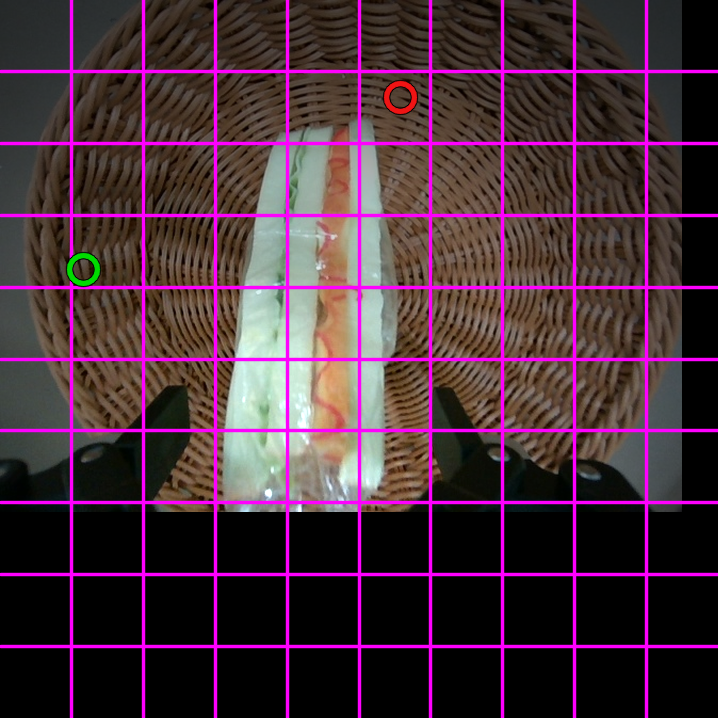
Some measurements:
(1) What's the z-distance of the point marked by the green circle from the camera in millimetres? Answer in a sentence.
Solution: As far as I can tell, the point marked by the green circle is 198 millimeters from the camera.
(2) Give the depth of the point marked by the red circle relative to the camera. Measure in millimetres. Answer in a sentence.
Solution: As far as I can tell, the point marked by the red circle is 204 millimeters from the camera.
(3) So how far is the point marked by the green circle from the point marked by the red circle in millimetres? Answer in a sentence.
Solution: The actual distance between the point marked by the green circle and the point marked by the red circle is close to 175 millimeters.
